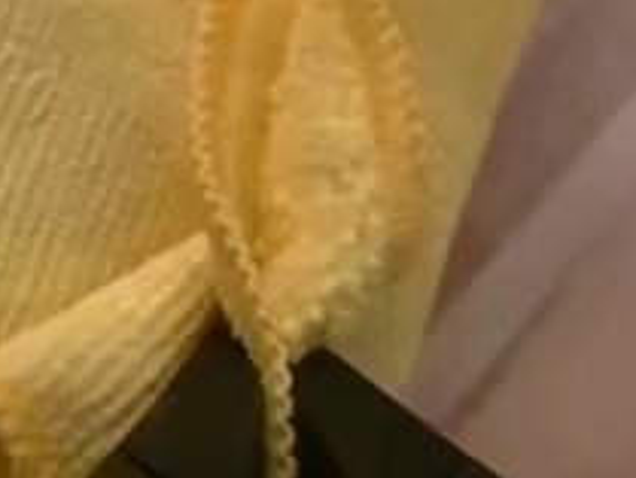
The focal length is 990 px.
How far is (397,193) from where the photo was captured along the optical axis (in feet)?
0.38

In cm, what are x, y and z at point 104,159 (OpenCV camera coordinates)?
(-2.6, -1.0, 11.7)

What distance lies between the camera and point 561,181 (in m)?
0.16

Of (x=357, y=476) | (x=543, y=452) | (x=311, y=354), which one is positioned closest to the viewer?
(x=357, y=476)

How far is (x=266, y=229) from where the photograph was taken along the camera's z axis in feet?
0.36

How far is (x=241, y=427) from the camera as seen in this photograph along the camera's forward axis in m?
0.08

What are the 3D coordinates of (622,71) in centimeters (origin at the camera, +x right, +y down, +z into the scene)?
(5.1, -2.9, 17.6)

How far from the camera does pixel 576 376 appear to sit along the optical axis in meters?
0.16

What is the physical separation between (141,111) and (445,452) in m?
0.06

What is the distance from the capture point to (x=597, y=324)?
16.0 centimetres

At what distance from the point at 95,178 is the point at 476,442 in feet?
0.22

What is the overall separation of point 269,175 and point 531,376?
0.06 metres

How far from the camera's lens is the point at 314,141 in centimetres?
11.7

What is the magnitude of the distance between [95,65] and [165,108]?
1.0cm

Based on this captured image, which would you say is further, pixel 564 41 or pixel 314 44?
pixel 564 41

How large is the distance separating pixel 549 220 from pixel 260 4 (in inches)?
2.40

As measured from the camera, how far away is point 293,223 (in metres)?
0.11

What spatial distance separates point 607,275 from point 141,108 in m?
0.08

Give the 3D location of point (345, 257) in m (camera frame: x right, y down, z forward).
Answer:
(0.003, 0.002, 0.109)

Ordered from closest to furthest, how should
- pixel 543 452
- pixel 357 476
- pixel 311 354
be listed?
pixel 357 476 < pixel 311 354 < pixel 543 452

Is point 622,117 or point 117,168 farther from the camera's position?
point 622,117

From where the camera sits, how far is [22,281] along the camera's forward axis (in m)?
0.11
